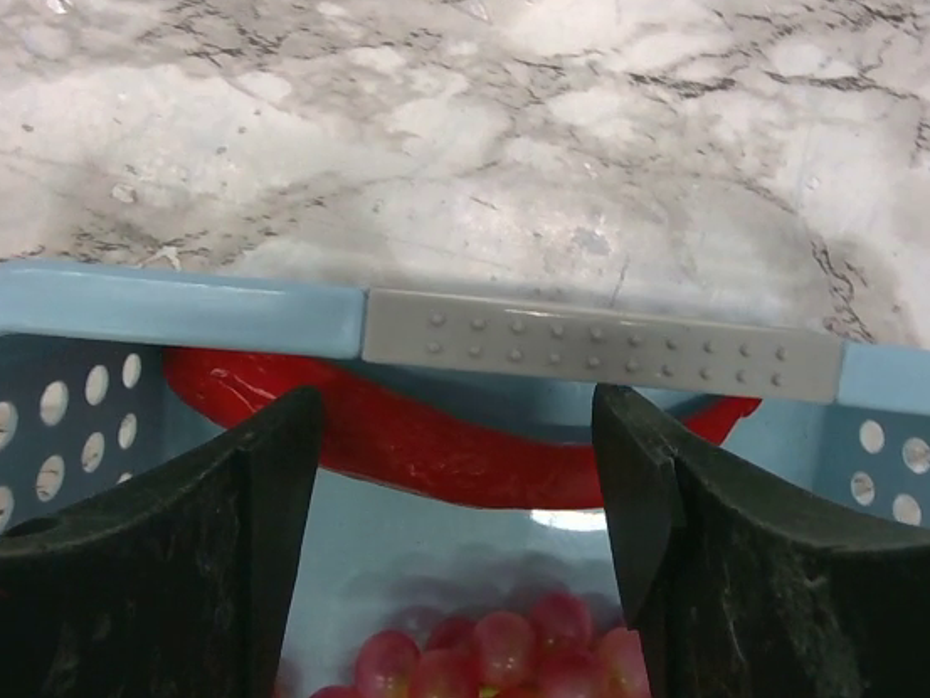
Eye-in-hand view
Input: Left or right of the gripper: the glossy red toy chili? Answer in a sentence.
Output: To center on the glossy red toy chili, the arm must translate left.
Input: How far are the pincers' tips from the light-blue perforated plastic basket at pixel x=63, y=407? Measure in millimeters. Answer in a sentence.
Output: From the end effector fingertips to the light-blue perforated plastic basket it is 79 mm.
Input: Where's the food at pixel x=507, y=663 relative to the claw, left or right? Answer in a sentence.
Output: With the gripper as reference, the food at pixel x=507, y=663 sits to the right.
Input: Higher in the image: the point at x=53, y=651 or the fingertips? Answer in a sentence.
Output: In the image, the fingertips appear higher than the point at x=53, y=651.
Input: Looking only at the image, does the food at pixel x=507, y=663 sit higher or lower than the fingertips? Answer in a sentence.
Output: The food at pixel x=507, y=663 is lower in the image.
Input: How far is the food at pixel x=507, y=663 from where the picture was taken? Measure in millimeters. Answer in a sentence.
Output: The estimated depth of the food at pixel x=507, y=663 from the camera is 167 mm.
